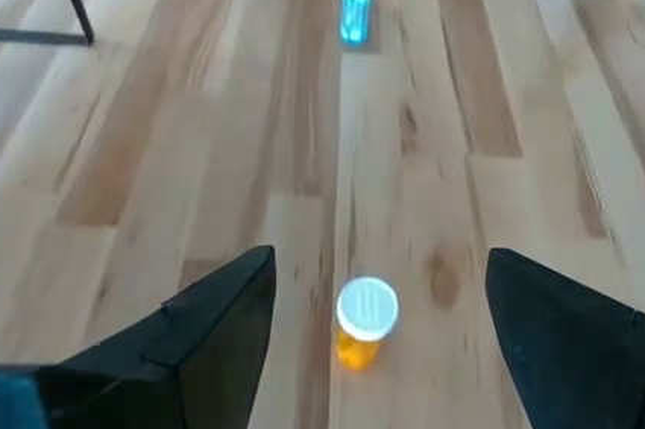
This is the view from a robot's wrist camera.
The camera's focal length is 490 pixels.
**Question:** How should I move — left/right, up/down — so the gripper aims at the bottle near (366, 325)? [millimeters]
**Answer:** left 2; down 73

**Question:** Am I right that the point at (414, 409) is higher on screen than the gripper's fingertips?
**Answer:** no

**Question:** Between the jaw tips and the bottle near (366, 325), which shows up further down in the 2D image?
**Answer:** the bottle near (366, 325)

